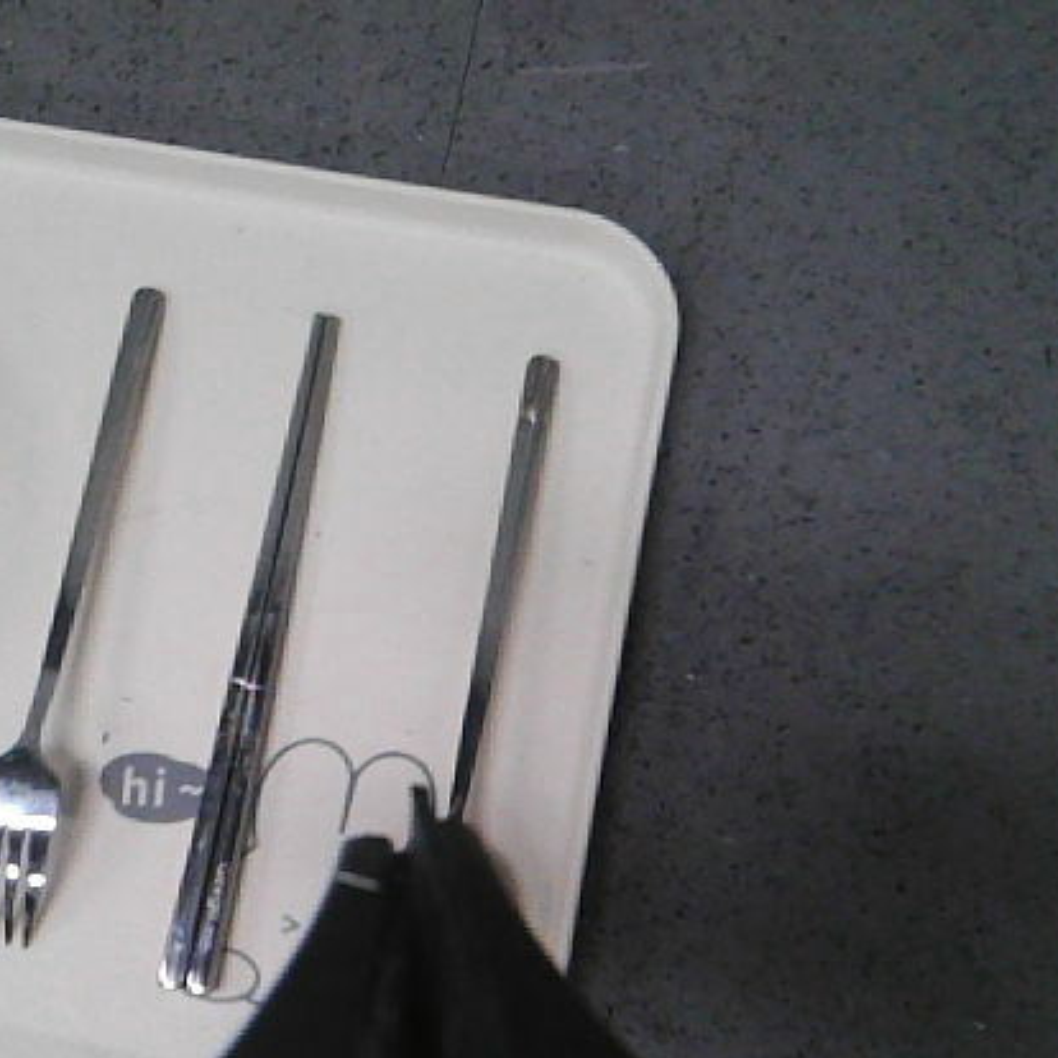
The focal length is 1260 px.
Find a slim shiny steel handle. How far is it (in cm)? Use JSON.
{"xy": [126, 397], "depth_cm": 35.8}
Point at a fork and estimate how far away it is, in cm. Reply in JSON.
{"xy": [11, 811], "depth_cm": 32.1}
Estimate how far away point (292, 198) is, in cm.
36.9
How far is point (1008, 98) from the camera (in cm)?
36.9
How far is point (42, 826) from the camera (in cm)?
32.1
